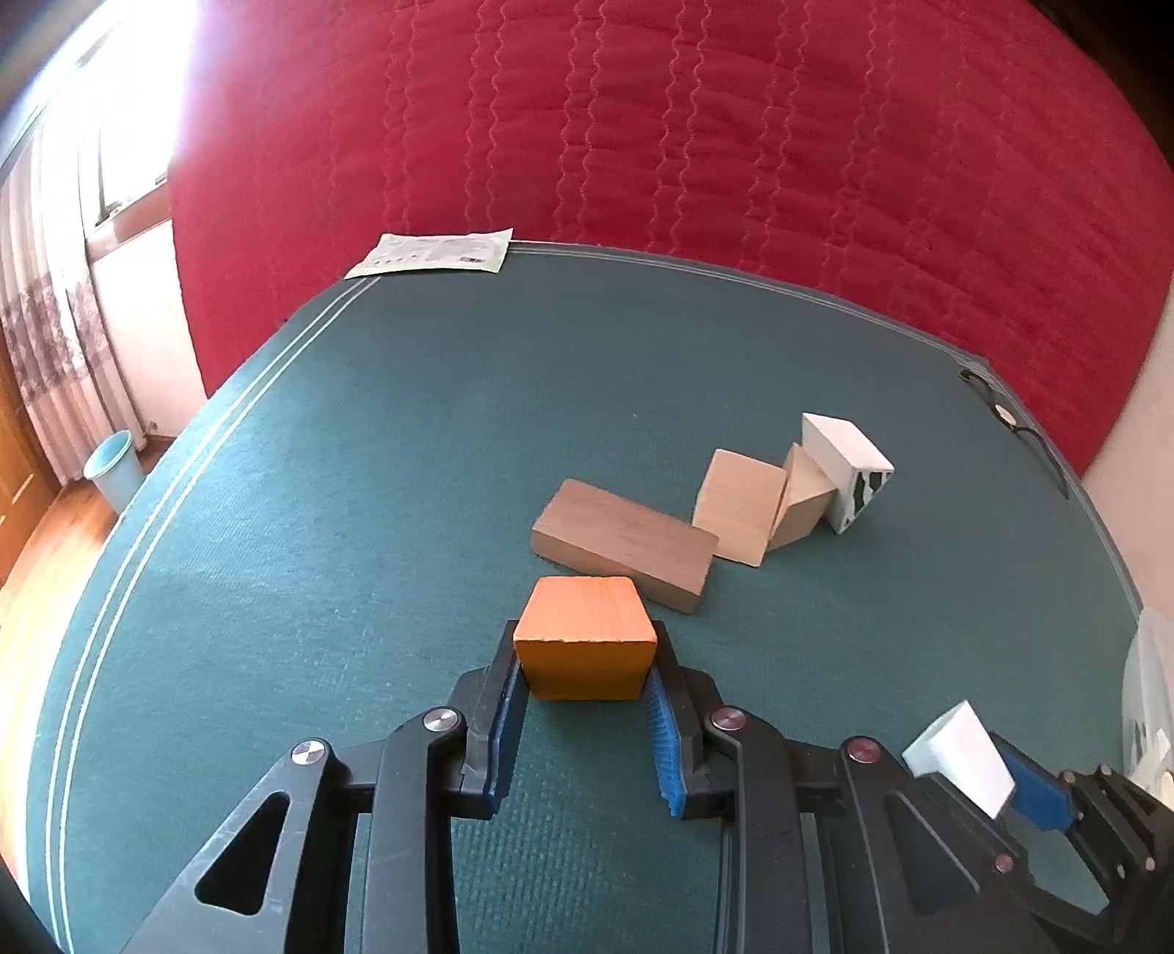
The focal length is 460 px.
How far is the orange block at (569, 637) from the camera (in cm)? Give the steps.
Actual size ≈ 3.0 cm
Opposite edges: (513, 637), (656, 639)
Size in pixels = √((656 − 513)² + (639 − 637)²) = 143 px
Depth = focal length × actual size / size in pixels = 460 × 3.0 / 143 = 9.7 cm
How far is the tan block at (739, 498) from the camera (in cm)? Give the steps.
Actual size ≈ 3.9 cm
Opposite edges: (721, 556), (752, 458)
Size in pixels = √((752 − 721)² + (556 − 458)²) = 103 px
Depth = focal length × actual size / size in pixels = 460 × 3.9 / 103 = 17.4 cm
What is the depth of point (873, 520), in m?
0.191
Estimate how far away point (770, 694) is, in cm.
13.3
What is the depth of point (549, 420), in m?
0.211
